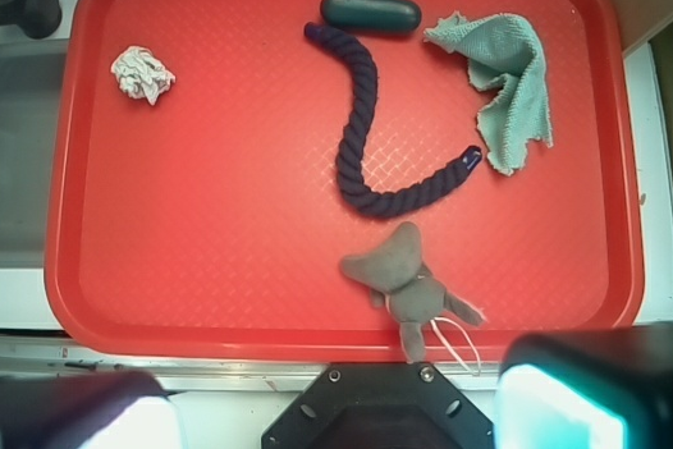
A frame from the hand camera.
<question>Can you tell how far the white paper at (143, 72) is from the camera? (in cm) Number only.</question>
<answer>28.3</answer>
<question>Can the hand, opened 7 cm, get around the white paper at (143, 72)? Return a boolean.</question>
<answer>True</answer>
